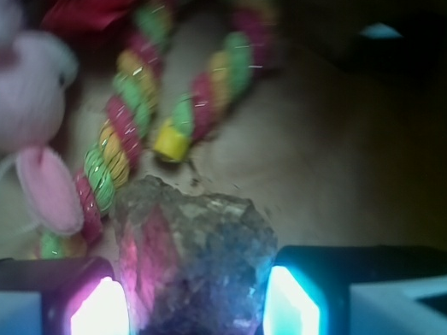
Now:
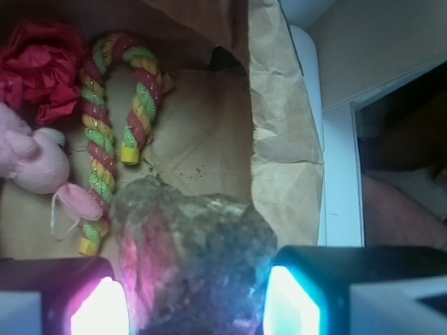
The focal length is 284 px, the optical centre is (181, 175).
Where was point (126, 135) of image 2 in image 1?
[178, 108]
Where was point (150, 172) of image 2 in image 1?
[193, 186]
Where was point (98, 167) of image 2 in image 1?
[111, 141]
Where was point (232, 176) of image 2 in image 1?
[319, 244]
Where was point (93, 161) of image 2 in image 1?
[107, 128]
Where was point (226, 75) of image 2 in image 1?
[364, 84]
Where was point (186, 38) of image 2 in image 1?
[325, 6]
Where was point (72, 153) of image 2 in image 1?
[79, 107]
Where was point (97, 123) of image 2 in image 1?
[139, 70]
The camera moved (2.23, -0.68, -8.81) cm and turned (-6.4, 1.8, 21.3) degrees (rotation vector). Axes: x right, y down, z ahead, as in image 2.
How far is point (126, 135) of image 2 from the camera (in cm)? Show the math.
Match in image 1: (178, 108)
Lens distortion: small
Corrected for the turn = (178, 108) rotated by (6.4, -1.8, -21.3) degrees = (138, 82)
Parallax in y = 82 - 135 = -53 px
Pixels from centre = 82 - 175 = -93 px
Depth = (focal length * move down - pixels from centre * move ahead) / parallax = (284 * (-0.68) - (-93) * (-8.81)) / (-53) = (-193.12 - 819.33) / (-53) = -1012.45 / (-53) = 19.1 cm
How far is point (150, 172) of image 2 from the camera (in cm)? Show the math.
Match in image 1: (193, 186)
Lens distortion: small
Corrected for the turn = (193, 186) rotated by (6.4, -1.8, -21.3) degrees = (182, 151)
Parallax in x = 182 - 150 = 32 px
Pixels from centre = 182 - 181 = 1 px
Depth = (focal length * move right - pixels from centre * move ahead) / parallax = (284 * 2.23 - 1 * (-8.81)) / 32 = (633.32 - (-8.81)) / 32 = 642.13 / 32 = 20.1 cm
